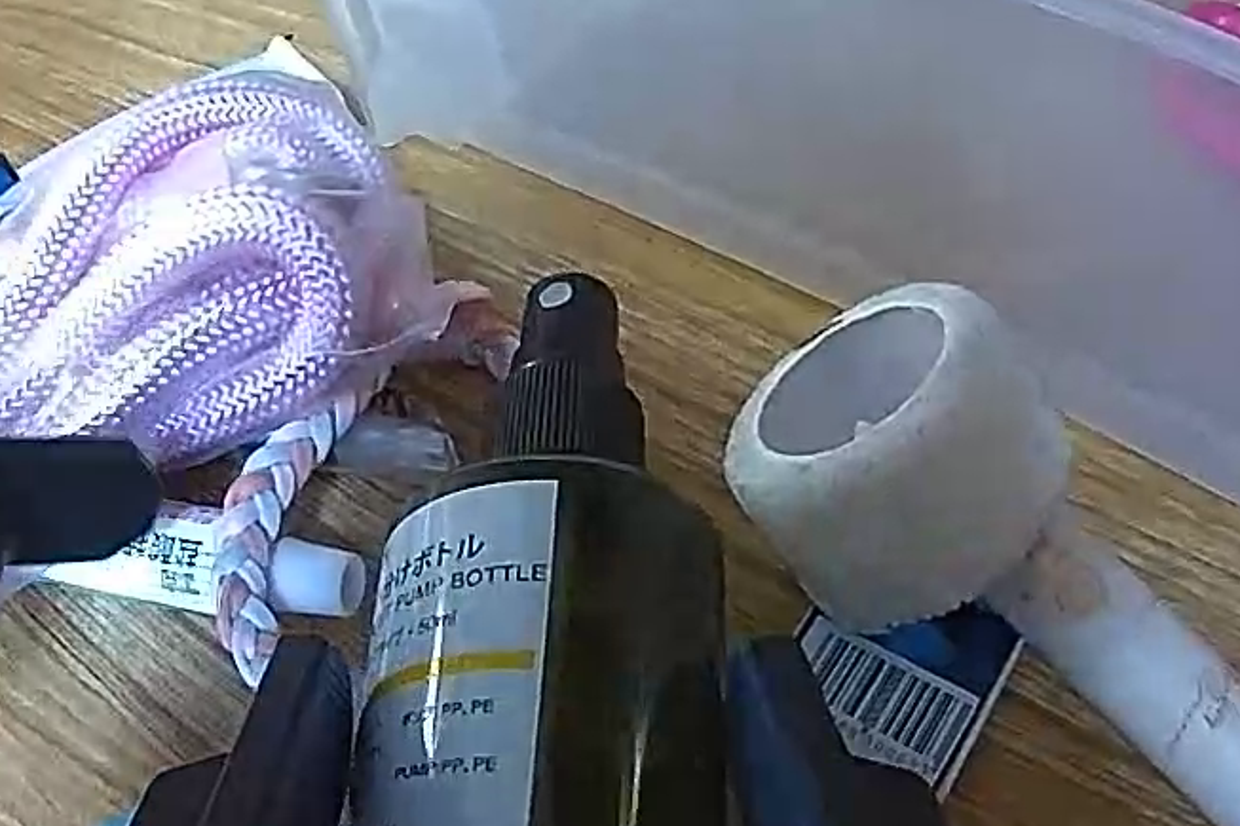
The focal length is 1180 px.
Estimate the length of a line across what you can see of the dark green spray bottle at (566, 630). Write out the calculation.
True size ≈ 3.7 cm
Edges: (373, 630), (724, 630)
Size in pixels = 724 - 373 = 351 px
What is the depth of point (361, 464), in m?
0.181
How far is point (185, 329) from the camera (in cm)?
16.0
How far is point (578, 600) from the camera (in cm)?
11.5
